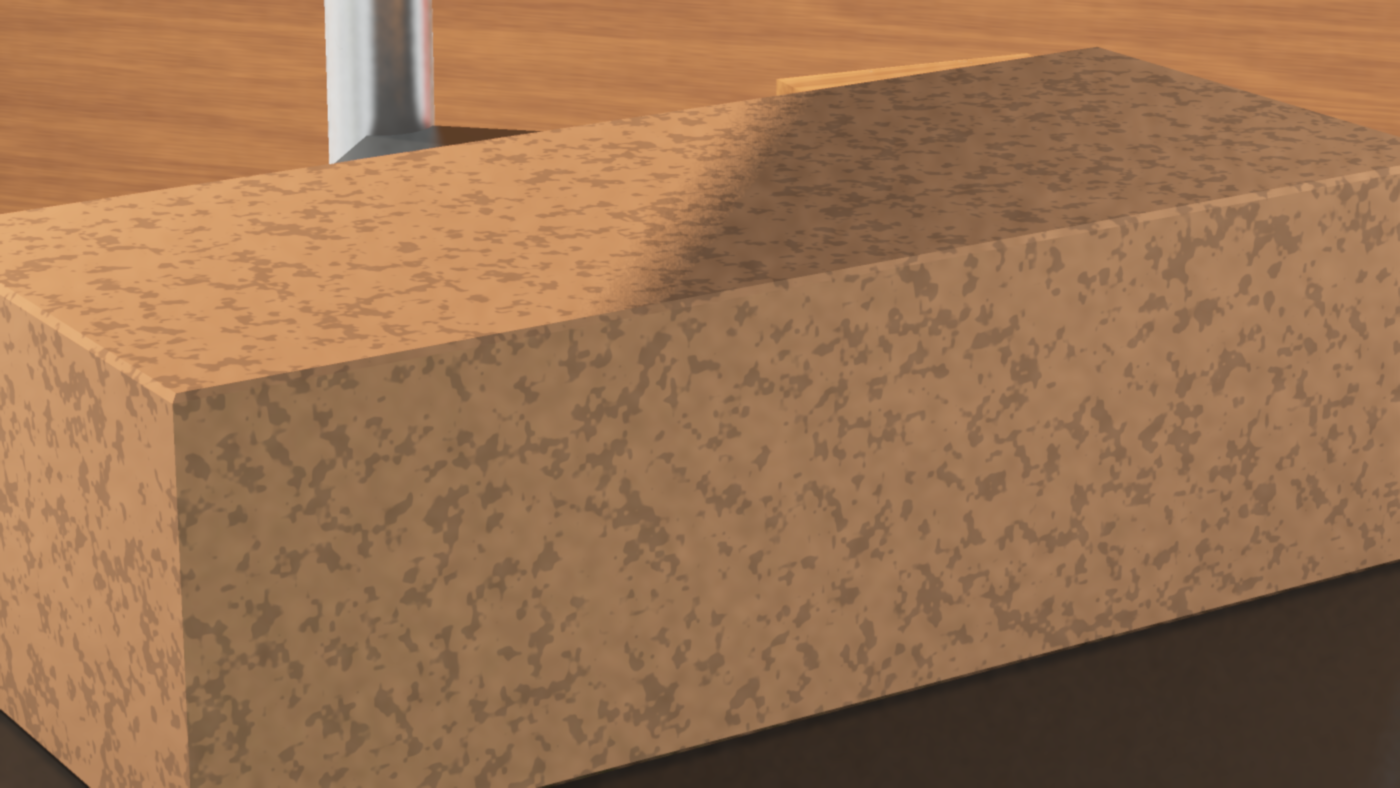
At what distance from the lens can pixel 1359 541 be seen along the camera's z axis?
1.529ft

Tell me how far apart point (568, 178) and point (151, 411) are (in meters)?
0.09

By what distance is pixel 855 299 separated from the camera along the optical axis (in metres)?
0.41

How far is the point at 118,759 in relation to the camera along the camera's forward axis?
392 millimetres

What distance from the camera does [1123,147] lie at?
0.46 metres

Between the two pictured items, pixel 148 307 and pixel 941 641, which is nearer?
pixel 148 307

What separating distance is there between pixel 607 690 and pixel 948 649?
0.162 feet

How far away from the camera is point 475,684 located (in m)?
0.39

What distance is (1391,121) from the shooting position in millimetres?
3449

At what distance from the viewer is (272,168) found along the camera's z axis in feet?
12.57

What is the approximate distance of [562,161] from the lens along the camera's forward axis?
0.45 metres

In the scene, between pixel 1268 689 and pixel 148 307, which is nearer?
pixel 148 307

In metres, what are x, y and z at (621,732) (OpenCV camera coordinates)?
(-0.009, 0.039, 0.406)

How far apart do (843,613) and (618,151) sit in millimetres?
74

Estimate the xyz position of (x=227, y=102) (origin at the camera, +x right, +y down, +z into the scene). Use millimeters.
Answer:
(-514, -317, 3822)

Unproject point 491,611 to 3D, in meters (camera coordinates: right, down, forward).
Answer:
(-0.023, 0.024, 0.391)

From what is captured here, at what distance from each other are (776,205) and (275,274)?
0.216 feet

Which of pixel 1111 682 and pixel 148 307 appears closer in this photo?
pixel 148 307

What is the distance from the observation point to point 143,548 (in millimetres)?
375

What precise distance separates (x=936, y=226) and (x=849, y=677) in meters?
0.06

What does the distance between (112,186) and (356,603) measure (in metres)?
3.58
